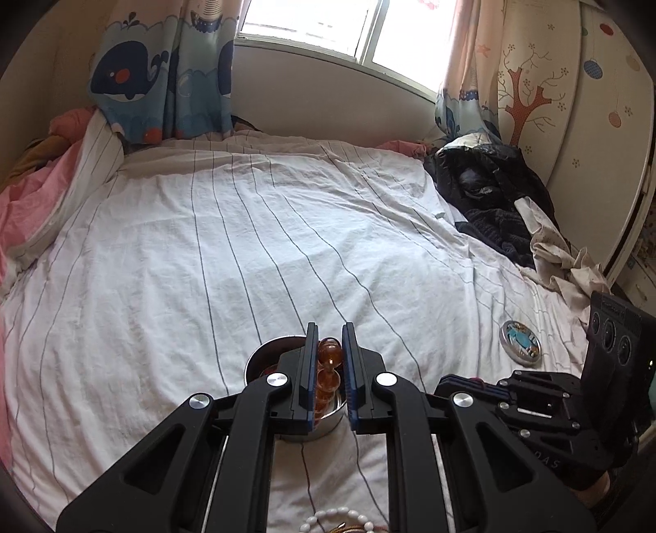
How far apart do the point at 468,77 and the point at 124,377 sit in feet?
4.889

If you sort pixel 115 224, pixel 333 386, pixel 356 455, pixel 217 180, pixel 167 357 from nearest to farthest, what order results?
1. pixel 333 386
2. pixel 356 455
3. pixel 167 357
4. pixel 115 224
5. pixel 217 180

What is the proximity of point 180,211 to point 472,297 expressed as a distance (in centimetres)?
58.4

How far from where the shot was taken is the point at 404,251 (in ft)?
1.627

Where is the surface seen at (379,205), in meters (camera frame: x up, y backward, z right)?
(0.166, -0.653, 0.141)

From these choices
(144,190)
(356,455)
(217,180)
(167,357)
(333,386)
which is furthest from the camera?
(217,180)

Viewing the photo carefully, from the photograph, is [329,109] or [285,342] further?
[329,109]

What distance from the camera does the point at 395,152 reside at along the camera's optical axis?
0.997 meters

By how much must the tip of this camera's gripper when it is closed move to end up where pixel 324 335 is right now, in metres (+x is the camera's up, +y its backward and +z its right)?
(-0.047, -0.166, -0.002)

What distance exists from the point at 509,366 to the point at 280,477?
348mm

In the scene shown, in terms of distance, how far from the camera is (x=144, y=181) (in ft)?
1.633

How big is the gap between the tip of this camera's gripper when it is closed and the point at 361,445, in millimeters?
147

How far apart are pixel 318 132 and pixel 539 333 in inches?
41.11

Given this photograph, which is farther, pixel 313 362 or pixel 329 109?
pixel 329 109

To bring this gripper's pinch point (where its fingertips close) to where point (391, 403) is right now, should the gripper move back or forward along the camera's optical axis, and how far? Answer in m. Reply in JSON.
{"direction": "back", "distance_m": 0.060}

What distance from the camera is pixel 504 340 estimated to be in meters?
0.329

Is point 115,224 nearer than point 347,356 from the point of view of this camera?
No

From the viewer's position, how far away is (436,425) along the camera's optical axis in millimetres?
63

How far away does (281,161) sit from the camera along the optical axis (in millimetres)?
690

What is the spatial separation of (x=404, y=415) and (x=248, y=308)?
0.273 meters

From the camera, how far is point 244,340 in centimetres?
27.1

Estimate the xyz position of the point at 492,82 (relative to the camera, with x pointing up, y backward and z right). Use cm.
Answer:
(98.1, -84.1, 88.1)

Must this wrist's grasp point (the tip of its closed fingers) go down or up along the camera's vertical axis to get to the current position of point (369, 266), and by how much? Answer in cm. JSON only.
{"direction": "up", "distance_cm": 3.7}

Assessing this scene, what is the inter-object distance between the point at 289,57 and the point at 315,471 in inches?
45.42

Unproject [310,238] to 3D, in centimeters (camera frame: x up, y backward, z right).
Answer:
(5.4, -46.4, -2.9)

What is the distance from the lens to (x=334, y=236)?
1.551 feet

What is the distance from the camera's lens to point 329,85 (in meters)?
0.865
